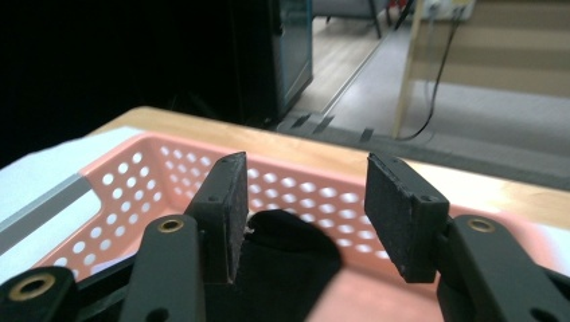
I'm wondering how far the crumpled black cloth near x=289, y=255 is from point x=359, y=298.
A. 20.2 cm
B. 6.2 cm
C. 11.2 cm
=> B. 6.2 cm
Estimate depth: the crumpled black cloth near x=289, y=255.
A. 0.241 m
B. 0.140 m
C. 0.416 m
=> A. 0.241 m
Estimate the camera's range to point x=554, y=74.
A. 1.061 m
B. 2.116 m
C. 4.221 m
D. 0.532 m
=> A. 1.061 m
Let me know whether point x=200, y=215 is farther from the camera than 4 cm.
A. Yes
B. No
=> A. Yes
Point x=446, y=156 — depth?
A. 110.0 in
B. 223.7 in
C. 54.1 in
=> C. 54.1 in
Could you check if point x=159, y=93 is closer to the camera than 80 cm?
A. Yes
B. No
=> B. No
